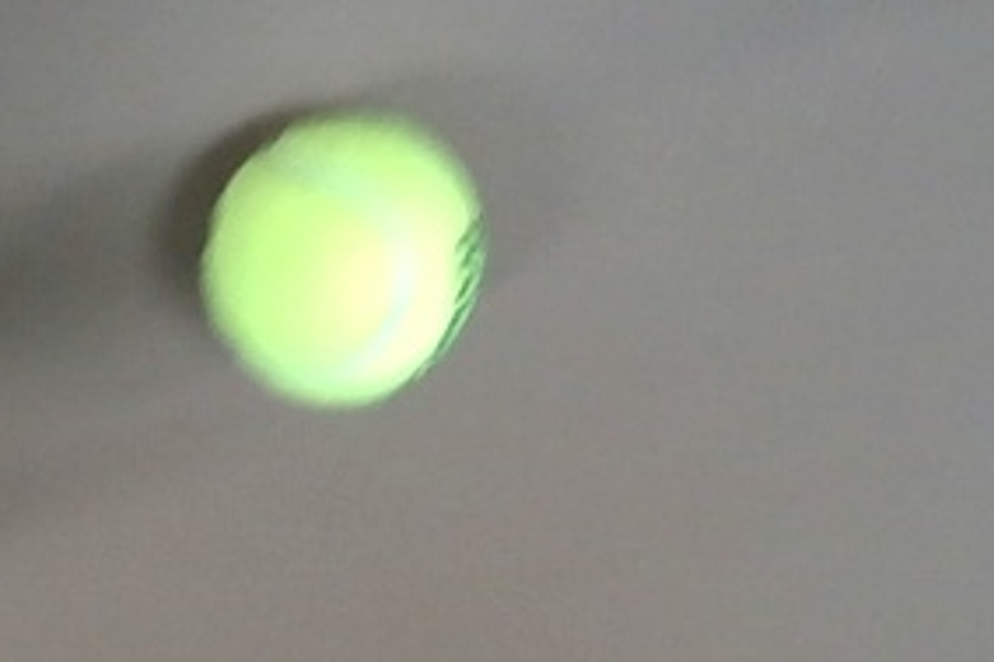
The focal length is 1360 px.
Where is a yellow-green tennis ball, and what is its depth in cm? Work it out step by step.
Location: (344, 250)
Edge pixels: (241, 360), (449, 152)
Size in the image = √((449 - 241)² + (360 - 152)²) = 294 px
Real size ≈ 7.1 cm
Depth = focal length · real size / size in the image = 1360 · 7.1 / 294 = 32.8 cm
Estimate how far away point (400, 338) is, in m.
0.309
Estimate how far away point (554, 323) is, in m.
0.389
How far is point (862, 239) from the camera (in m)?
0.398
